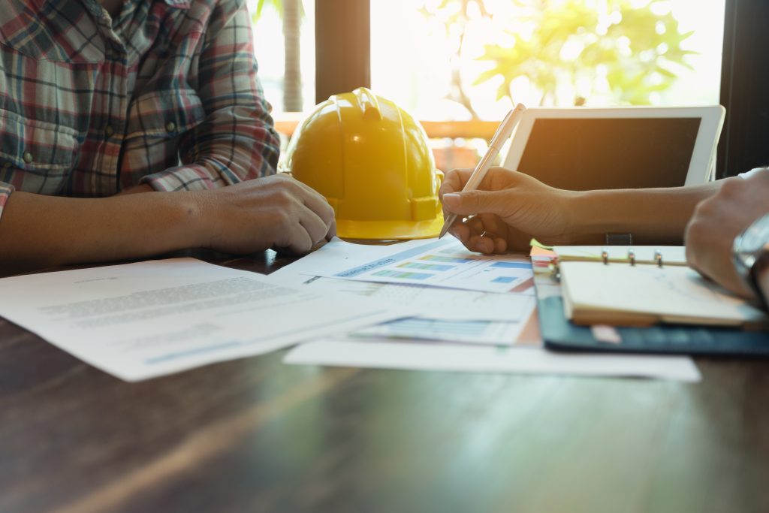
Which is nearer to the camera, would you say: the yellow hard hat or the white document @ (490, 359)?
The white document.
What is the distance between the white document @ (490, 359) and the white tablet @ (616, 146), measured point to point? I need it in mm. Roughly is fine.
509 millimetres.
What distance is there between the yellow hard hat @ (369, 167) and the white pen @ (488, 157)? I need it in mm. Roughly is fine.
194 millimetres.
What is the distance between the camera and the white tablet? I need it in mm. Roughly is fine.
1064 millimetres.
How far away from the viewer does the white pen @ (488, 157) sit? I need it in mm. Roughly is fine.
962 millimetres.
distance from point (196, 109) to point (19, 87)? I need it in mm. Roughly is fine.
213 millimetres.
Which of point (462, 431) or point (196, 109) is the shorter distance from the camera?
Point (462, 431).
